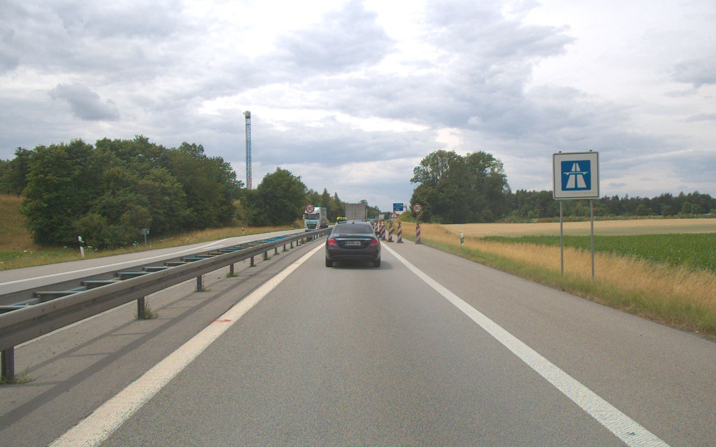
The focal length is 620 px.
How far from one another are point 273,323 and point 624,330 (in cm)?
497

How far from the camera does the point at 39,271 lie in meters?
20.5

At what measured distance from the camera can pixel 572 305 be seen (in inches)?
435

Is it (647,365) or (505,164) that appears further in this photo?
(505,164)

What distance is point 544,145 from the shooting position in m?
17.4

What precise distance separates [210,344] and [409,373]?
2648 mm

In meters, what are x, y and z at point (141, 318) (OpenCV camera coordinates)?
(-3.45, 1.45, 9.88)

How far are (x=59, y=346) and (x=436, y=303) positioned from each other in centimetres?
629

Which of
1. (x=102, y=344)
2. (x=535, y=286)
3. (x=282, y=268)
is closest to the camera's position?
(x=102, y=344)

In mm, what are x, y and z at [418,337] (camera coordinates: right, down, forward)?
(792, 1428, 8082)

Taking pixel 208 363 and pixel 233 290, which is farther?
pixel 233 290

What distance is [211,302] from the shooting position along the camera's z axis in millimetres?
11464

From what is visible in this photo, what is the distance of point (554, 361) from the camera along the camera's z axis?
6683 millimetres

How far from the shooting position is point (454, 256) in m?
25.9

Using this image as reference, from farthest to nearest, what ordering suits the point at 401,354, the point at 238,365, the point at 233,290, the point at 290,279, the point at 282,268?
the point at 282,268, the point at 290,279, the point at 233,290, the point at 401,354, the point at 238,365

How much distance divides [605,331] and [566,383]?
308 cm

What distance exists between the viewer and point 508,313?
10.1 m

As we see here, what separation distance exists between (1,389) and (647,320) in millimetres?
8435

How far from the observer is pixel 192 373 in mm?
5960

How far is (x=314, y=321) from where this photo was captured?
9.25 meters

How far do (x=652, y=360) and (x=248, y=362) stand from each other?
440 centimetres

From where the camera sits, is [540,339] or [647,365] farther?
[540,339]

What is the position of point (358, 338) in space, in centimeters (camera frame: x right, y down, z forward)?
(0, 140, 786)
